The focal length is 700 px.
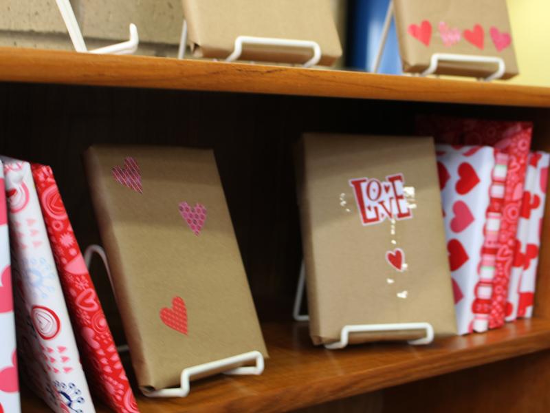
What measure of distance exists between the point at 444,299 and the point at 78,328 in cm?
55

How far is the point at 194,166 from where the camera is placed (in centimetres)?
89

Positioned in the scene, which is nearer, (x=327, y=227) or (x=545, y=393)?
(x=327, y=227)

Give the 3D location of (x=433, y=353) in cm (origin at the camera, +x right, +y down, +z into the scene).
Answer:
(23, 21, 101)

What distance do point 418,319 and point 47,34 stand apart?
2.21 ft

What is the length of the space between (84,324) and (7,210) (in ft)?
0.46

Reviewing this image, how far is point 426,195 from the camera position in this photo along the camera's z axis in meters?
1.05

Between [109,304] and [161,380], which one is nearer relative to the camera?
[161,380]

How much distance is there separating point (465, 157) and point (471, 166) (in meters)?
0.02

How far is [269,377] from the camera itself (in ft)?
2.93

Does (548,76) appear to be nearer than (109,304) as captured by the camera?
No

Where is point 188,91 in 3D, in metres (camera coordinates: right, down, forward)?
(-0.14, -0.19, 1.14)

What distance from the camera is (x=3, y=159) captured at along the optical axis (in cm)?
70

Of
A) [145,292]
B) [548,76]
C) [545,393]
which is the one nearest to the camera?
[145,292]

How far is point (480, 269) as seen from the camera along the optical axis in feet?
3.64

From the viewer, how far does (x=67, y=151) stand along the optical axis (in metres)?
1.04

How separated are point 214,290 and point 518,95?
51 centimetres

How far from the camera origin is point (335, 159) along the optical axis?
3.30ft

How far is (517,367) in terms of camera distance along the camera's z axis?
4.04 feet

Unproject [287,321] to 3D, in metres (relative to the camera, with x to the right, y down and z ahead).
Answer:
(0.02, 0.19, 1.16)

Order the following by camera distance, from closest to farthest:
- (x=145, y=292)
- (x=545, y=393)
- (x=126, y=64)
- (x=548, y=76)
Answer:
(x=126, y=64)
(x=145, y=292)
(x=545, y=393)
(x=548, y=76)

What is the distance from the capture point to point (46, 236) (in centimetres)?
67

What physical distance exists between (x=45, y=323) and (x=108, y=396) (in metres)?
0.13
